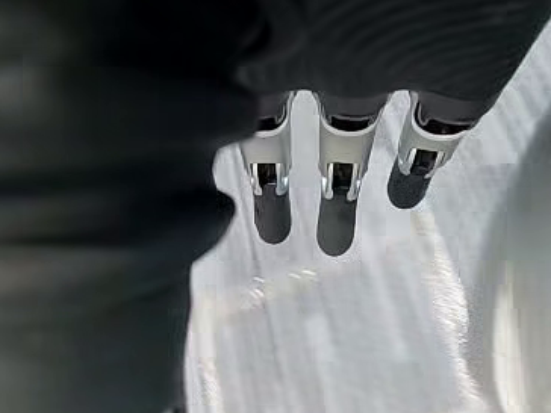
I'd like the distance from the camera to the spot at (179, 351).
Somewhere near 0.064 m.
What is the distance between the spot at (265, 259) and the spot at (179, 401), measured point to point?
The distance is about 0.624 m.
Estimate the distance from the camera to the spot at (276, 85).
Roughly 0.077 m from the viewpoint.
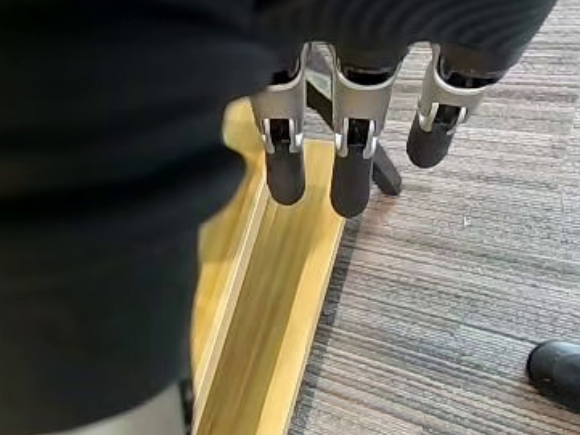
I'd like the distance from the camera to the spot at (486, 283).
Somewhere near 0.548 m.
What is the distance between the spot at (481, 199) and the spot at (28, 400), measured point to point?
The distance is about 0.581 m.
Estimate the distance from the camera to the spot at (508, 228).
Roughly 0.550 m from the viewpoint.
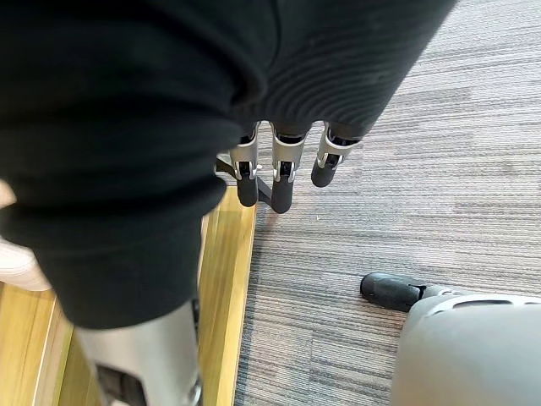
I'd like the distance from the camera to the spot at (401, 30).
Somewhere near 0.050 m.
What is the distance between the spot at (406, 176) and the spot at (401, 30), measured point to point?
The distance is about 0.556 m.
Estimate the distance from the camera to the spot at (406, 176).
Roughly 0.533 m from the viewpoint.
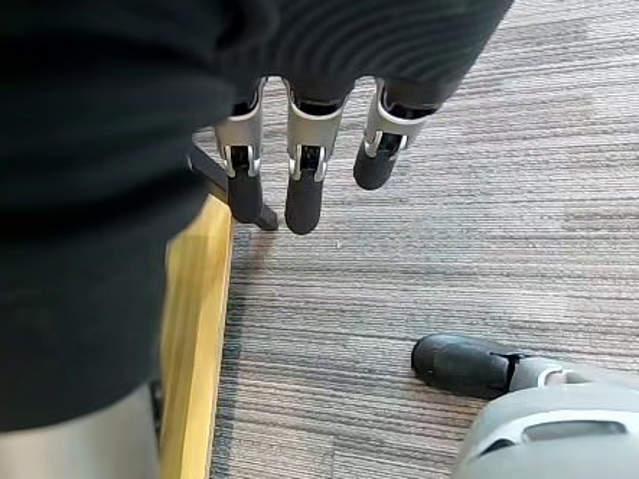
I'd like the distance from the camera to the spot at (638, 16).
Somewhere near 0.554 m.
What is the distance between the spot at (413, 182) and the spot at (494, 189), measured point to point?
The distance is about 0.095 m.
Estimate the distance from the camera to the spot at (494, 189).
Roughly 0.558 m from the viewpoint.
